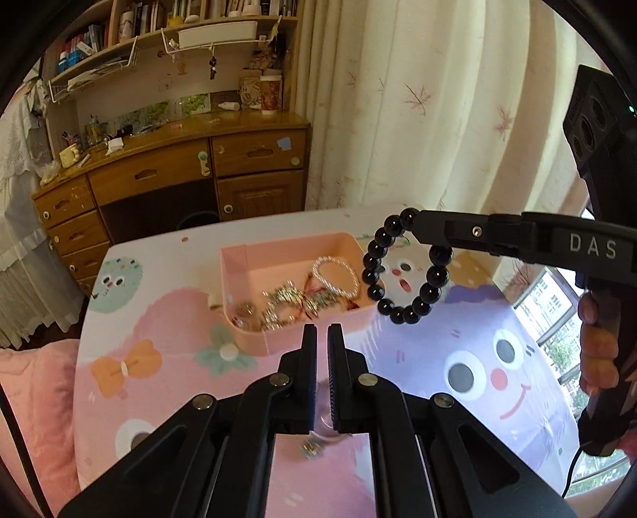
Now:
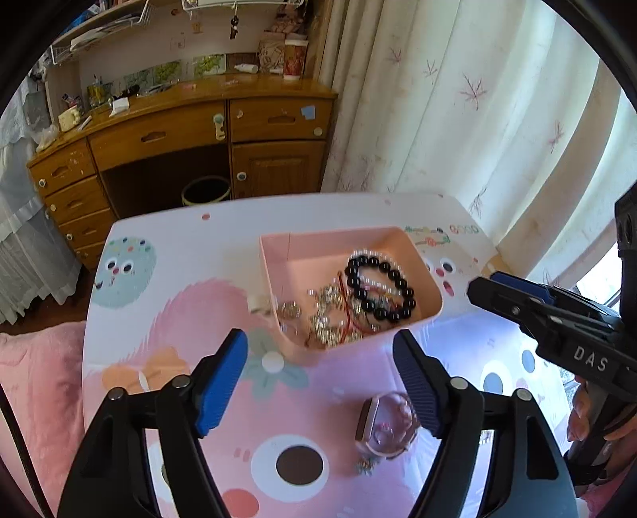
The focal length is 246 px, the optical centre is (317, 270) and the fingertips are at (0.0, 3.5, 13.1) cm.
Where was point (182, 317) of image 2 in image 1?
[159, 318]
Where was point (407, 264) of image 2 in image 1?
[358, 266]
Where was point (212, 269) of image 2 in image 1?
[186, 280]
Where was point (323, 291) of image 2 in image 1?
[277, 291]
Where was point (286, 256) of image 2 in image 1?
[245, 265]
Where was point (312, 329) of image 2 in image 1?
[263, 323]
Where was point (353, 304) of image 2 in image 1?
[304, 302]
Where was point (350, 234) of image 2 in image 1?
[299, 242]
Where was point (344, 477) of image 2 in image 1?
[291, 462]
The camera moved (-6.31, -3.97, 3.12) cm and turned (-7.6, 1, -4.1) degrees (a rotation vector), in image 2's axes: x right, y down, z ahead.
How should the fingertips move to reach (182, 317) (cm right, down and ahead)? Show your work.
In image 1: (159, 318)
Lens distortion: noticeable, but triangulation still works here
Corrected for the turn = (159, 318) rotated by (7.6, -1, 4.1) degrees = (153, 274)
Shift in y = 274 − 317 = -43 px
Pixels from centre = 274 − 270 = 4 px
Depth = (focal length × move down − pixels from centre × move ahead) ÷ shift = (246 × (-3.97) − 4 × 3.12) ÷ (-43) = (-976.62 − 12.48) ÷ (-43) = -989.1 ÷ (-43) = 23.0 cm
Right of the camera ≈ -14.3 cm
Down from the camera ≈ 5.0 cm
Offset = (right, down, depth) − fingertips = (-14.3, 5.0, 23.0) − (0.0, 3.5, 13.1) = (-14.3, 1.5, 9.9) cm
Between the fingers? no
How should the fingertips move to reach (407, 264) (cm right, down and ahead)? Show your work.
In image 1: (358, 266)
Lens distortion: too large to triangulate
Depth ≈ 29.0 cm
Right of the camera ≈ 11.3 cm
Down from the camera ≈ -0.7 cm
Offset = (right, down, depth) − fingertips = (11.3, -0.7, 29.0) − (0.0, 3.5, 13.1) = (11.3, -4.2, 15.9) cm
Between the fingers? no
